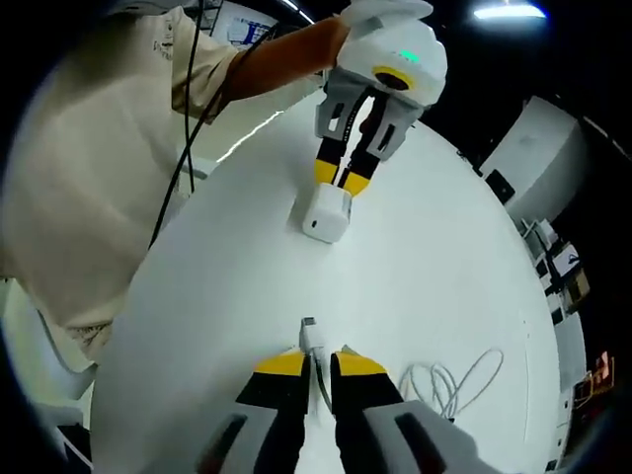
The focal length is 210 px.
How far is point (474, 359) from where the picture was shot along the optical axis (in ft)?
0.553

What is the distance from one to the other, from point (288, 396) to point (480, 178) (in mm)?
1532

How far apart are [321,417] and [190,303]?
0.369 feet

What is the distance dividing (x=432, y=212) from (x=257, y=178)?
0.916 ft

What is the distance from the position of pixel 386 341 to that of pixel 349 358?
0.071 metres

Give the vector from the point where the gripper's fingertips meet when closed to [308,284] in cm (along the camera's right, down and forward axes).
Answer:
(-1.9, -2.9, 2.9)

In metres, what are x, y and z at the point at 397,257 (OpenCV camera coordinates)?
(0.084, 0.008, 0.212)

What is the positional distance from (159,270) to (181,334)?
4.9 cm

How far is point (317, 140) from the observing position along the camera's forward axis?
1.010 feet

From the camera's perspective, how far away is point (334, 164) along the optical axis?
18.5 cm

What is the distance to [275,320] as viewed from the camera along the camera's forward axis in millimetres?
131

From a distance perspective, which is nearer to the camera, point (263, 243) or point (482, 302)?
point (263, 243)

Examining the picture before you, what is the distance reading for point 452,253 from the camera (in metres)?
0.267

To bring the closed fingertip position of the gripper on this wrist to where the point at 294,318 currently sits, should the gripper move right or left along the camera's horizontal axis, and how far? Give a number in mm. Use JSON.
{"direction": "left", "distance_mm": 27}

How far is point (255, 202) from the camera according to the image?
0.183 m

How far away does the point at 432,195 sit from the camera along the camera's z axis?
36.3cm

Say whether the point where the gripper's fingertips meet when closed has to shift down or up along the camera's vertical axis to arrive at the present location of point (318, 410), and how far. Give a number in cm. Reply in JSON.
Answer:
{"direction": "down", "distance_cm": 4.7}

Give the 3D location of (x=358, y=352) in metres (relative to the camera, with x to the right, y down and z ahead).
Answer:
(0.030, 0.075, 0.138)

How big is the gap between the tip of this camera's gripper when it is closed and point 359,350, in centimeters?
2.9

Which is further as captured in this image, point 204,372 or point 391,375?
point 391,375

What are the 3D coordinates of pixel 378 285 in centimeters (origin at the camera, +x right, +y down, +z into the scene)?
(5.4, 3.2, 18.1)

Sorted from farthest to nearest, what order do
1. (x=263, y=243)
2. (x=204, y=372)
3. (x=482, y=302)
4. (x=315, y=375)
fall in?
(x=482, y=302)
(x=263, y=243)
(x=315, y=375)
(x=204, y=372)

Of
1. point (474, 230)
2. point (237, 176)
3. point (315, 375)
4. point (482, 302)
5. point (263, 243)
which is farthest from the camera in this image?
point (474, 230)

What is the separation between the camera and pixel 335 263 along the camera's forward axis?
178 millimetres

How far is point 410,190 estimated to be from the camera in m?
0.328

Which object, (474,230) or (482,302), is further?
(474,230)

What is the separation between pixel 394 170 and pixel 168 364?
16.37 inches
